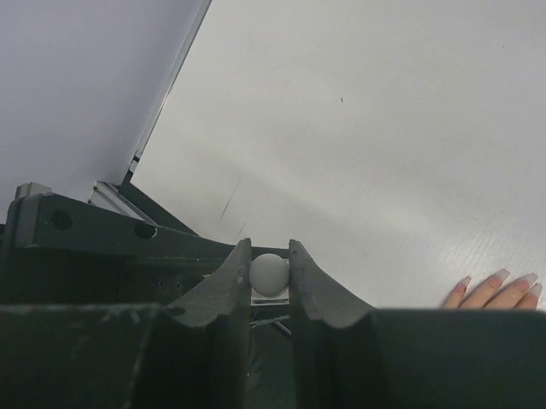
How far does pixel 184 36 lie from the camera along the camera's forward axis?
0.592 m

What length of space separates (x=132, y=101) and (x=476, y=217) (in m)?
0.570

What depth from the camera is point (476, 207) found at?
0.361 metres

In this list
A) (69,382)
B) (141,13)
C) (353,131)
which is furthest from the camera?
(141,13)

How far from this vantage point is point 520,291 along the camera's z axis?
0.330 meters

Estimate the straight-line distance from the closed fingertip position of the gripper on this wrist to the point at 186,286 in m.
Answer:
0.072

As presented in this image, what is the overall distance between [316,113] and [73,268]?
1.237ft

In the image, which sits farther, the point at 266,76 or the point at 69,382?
the point at 266,76

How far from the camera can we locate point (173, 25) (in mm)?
579

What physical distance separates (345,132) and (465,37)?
0.559 ft

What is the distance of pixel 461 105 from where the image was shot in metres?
0.376

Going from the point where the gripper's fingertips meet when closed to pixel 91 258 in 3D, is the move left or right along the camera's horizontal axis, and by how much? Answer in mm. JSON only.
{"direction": "left", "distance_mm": 80}

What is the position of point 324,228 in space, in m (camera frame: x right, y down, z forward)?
(0.066, 0.026, 0.435)

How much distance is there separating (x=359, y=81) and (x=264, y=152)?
0.523 feet

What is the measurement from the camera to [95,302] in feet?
0.476

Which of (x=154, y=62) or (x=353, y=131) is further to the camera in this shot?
(x=154, y=62)

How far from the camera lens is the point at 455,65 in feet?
1.253

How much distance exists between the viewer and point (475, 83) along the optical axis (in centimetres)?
37.1

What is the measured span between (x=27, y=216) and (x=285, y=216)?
354 mm

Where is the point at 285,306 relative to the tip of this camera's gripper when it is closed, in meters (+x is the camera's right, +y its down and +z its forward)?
(0.007, 0.030, 0.013)

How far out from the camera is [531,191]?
341 millimetres

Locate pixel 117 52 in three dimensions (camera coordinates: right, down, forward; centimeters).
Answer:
(-25.6, -25.5, 53.8)

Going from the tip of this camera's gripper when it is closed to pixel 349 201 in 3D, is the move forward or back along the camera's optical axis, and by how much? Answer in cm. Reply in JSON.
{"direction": "forward", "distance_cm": 27.4}

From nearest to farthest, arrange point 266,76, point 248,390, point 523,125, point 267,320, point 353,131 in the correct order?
point 267,320 → point 523,125 → point 353,131 → point 248,390 → point 266,76

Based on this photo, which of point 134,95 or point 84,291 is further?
point 134,95

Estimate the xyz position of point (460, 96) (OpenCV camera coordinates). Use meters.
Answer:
(0.213, -0.128, 0.377)

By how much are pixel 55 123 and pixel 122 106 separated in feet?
0.365
